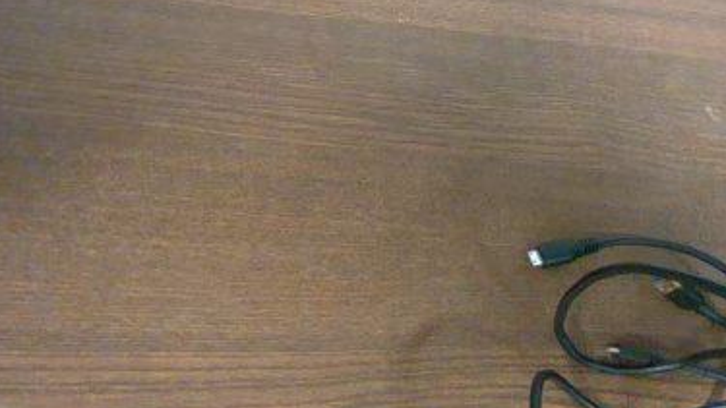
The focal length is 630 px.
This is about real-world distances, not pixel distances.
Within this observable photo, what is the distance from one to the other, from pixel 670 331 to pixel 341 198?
0.728ft

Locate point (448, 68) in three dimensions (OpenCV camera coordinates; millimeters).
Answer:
(61, -96, 449)

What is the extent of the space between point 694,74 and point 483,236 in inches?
8.90

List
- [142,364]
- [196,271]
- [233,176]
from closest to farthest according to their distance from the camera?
[142,364] < [196,271] < [233,176]

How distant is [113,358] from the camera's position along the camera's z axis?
345 millimetres

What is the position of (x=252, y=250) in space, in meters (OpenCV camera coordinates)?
(-0.064, 0.028, 0.378)

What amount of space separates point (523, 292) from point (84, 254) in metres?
0.258

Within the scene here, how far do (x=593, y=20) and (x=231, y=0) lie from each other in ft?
0.886

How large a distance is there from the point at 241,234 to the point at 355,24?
7.07 inches

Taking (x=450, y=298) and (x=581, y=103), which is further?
(x=581, y=103)

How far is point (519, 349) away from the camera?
14.21 inches

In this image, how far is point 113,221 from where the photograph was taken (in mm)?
381

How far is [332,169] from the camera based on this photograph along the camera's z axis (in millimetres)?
407

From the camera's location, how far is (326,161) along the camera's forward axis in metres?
0.409

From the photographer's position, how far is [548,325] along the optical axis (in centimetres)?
36.8

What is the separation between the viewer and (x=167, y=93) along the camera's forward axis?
0.423 m

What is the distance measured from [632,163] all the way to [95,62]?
365mm

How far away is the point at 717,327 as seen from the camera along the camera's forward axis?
0.375 meters

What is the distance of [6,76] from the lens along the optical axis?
0.421 metres

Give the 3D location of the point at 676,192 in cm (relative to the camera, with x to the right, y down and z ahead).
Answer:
(21.7, -0.8, 41.7)

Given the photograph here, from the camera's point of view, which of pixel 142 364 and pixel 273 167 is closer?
pixel 142 364

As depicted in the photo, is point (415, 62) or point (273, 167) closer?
point (273, 167)

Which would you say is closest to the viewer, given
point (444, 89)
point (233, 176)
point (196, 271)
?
point (196, 271)
